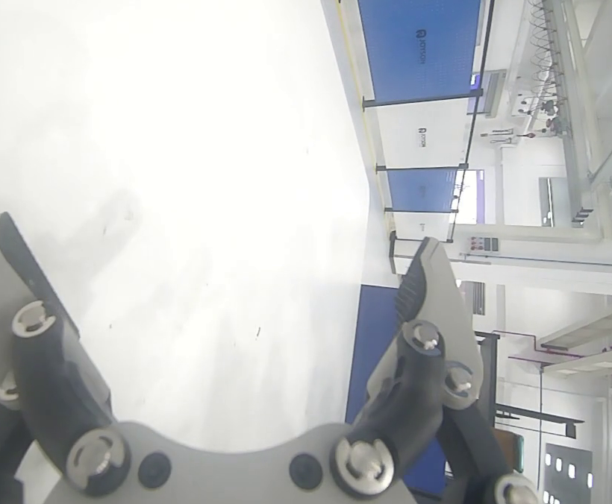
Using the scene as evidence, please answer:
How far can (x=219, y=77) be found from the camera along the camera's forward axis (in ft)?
0.713

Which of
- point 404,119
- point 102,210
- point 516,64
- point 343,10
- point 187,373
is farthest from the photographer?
point 516,64

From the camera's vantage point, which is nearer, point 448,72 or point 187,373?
point 187,373

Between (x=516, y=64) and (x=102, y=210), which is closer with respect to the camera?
(x=102, y=210)

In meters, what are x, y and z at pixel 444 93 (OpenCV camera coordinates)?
(1.396, -1.606, 3.788)

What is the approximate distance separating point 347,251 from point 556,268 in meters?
7.058

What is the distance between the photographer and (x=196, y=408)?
22.7 cm

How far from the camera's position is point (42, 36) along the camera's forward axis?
0.104 meters

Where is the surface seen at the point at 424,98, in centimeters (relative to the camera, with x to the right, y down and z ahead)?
(123.8, -161.1, 390.7)

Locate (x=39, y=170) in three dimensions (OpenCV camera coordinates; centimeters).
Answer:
(-9.4, -2.9, 11.0)

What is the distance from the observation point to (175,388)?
20.3cm

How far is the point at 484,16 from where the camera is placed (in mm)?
3082

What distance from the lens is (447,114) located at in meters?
4.065

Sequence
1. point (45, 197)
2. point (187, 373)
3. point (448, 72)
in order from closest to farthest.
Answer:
1. point (45, 197)
2. point (187, 373)
3. point (448, 72)

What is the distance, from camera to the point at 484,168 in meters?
7.161

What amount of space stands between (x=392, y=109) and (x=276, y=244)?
4221 mm

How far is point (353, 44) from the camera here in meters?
3.352

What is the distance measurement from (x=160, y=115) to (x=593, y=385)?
1054.2 cm

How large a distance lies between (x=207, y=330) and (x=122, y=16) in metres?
0.184

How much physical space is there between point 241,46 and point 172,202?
136mm

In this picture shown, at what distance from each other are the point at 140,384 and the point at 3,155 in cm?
12.6

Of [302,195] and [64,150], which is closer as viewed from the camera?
[64,150]

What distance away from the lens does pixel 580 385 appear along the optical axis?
8455 millimetres
